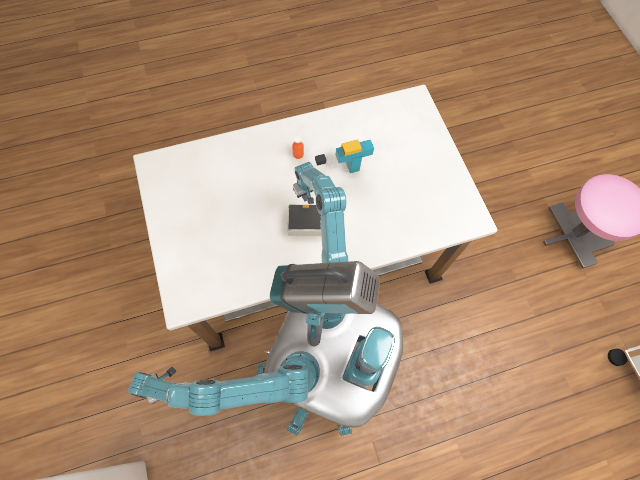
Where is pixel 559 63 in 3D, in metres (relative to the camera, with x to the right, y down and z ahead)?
(1.876, -1.382, 3.651)

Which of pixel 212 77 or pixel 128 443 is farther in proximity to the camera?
pixel 212 77

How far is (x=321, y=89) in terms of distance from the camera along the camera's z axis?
11.453ft

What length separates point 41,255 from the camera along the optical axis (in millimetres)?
2935

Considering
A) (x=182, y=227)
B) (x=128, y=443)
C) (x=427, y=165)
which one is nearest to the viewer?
(x=182, y=227)

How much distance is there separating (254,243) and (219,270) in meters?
0.198

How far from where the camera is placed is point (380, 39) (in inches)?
145.45

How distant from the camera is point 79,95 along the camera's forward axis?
341.0cm

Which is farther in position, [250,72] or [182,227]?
[250,72]

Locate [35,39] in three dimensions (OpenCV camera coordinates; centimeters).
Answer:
(-219.6, -154.8, 359.8)

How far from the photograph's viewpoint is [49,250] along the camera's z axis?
2.949m

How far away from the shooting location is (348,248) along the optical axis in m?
2.128

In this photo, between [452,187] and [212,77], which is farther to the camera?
[212,77]

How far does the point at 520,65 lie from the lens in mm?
3632

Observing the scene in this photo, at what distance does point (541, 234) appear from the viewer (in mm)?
3085

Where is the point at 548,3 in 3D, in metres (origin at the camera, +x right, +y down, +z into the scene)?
(1.910, -1.977, 3.896)

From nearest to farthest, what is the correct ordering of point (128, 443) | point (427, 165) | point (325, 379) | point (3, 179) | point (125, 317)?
point (325, 379)
point (427, 165)
point (128, 443)
point (125, 317)
point (3, 179)

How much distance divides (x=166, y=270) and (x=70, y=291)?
1.171 meters

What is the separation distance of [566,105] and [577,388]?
2.060 m

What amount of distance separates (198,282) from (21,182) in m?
1.910

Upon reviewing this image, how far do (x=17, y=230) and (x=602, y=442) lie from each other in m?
3.741

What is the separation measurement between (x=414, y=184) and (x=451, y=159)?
0.244 meters

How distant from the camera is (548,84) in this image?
11.706 ft
